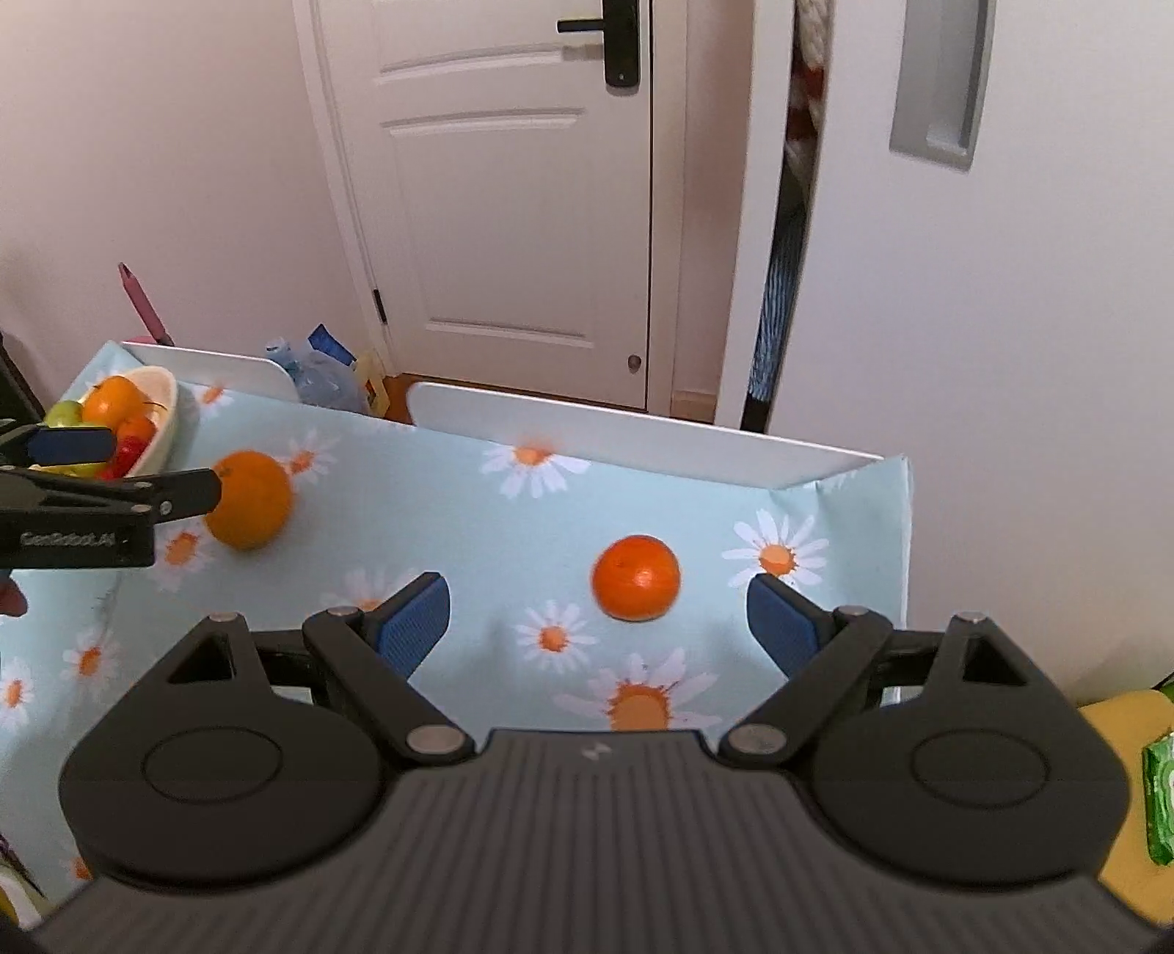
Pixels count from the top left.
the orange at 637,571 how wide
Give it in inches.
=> 1.5
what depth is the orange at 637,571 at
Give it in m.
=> 0.228
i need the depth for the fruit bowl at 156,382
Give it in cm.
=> 35.9
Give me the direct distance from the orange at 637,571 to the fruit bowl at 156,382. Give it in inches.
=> 16.9
